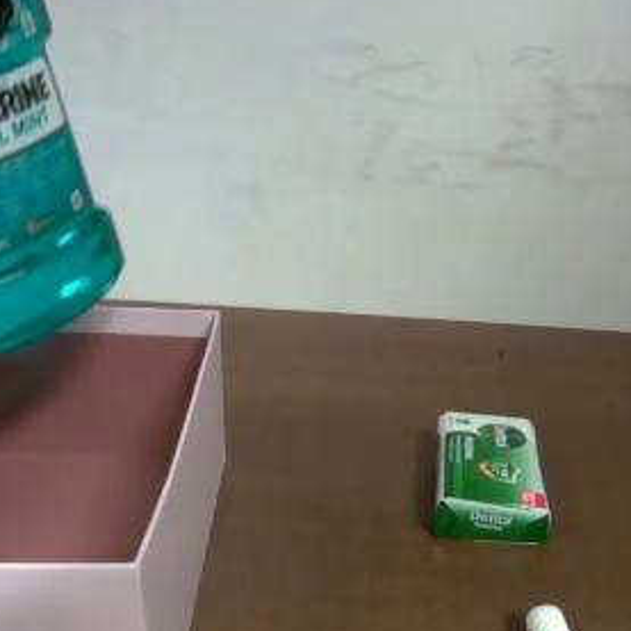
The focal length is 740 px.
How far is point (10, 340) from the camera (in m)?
0.27
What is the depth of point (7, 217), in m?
0.26
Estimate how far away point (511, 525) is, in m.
0.37
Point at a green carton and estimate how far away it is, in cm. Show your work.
Location: (488, 488)
Opposite edges: (440, 475), (540, 480)
Size in the image = √((540 − 440)² + (480 − 475)²) = 100 px
True size ≈ 5.2 cm
Distance from the camera = focal length × true size ÷ size in the image = 740 × 5.2 ÷ 100 = 38.5 cm
